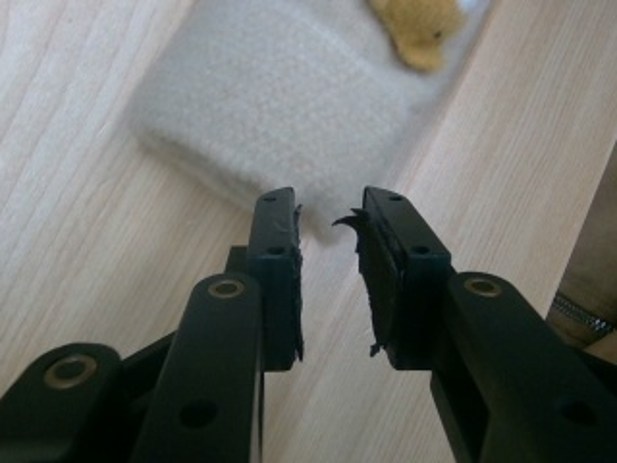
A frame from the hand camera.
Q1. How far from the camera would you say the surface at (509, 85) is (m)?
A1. I'd say 0.186 m.

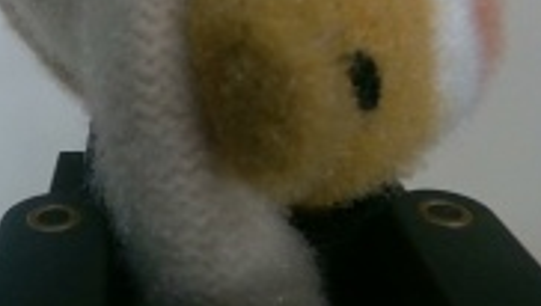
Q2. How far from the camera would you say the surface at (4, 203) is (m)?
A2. I'd say 0.190 m.

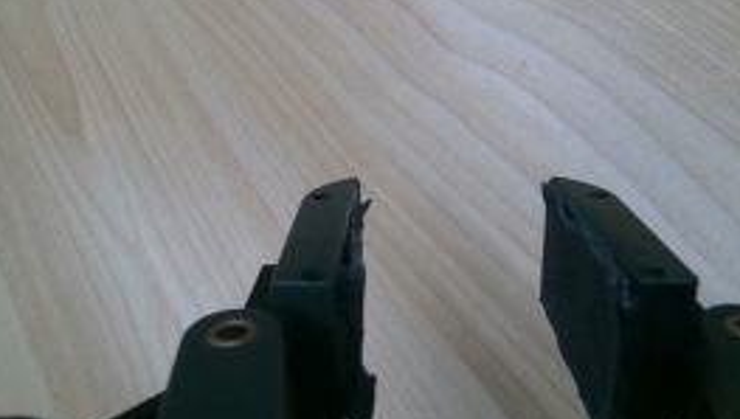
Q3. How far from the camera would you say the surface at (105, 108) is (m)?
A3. I'd say 0.204 m.

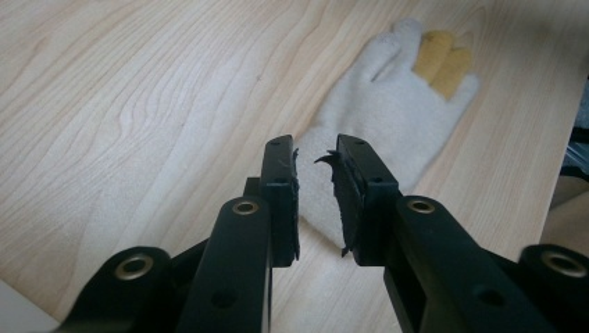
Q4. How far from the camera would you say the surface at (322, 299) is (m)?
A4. I'd say 0.177 m.

